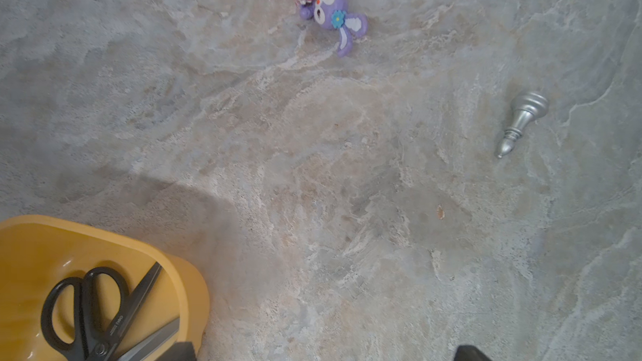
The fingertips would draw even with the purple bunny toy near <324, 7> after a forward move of 24.5 centimeters.
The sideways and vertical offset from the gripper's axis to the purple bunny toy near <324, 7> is 0.1 centimeters left and 12.5 centimeters up.
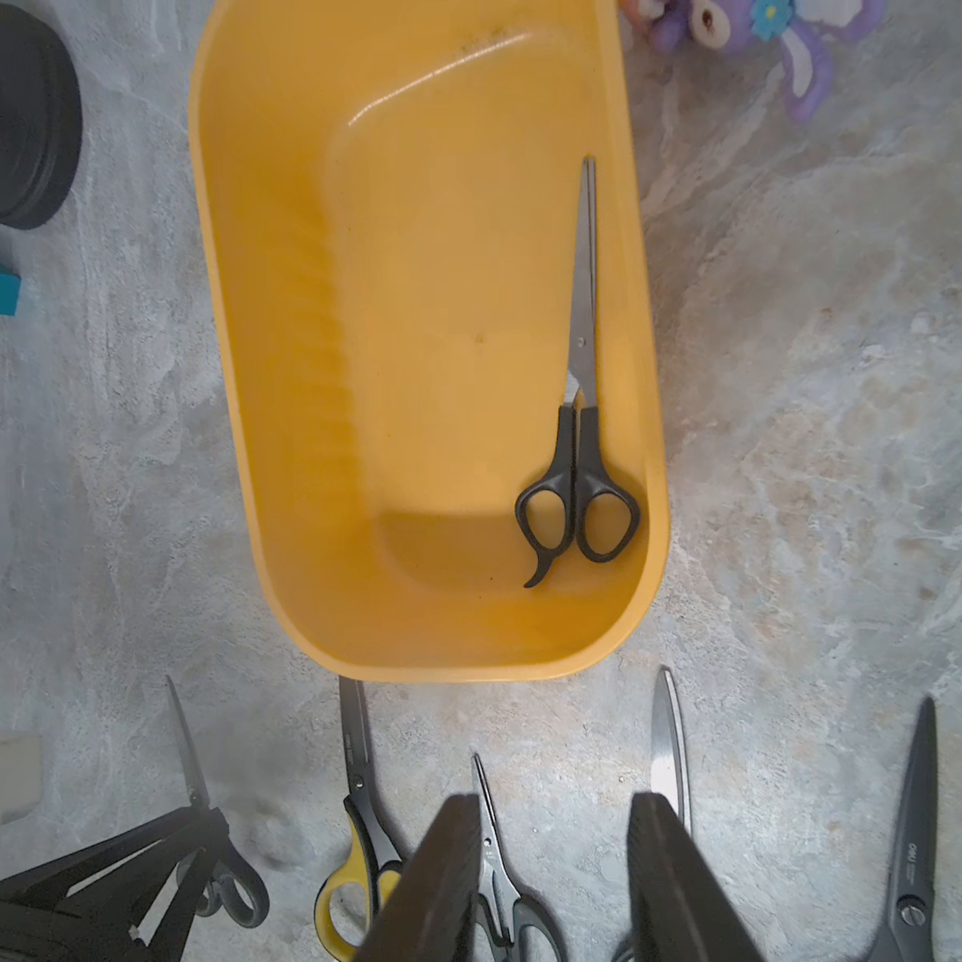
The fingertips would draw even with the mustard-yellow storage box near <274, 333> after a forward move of 17.6 centimeters.
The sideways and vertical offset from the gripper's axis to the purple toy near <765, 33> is 6.9 centimeters right and 13.9 centimeters up.
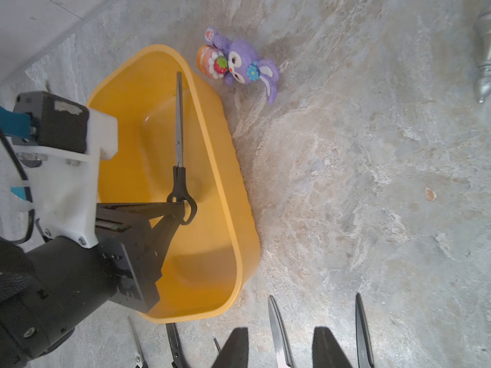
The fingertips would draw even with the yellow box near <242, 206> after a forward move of 15.8 centimeters.
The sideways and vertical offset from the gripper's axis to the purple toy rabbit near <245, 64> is 3.6 centimeters left and 9.7 centimeters up.
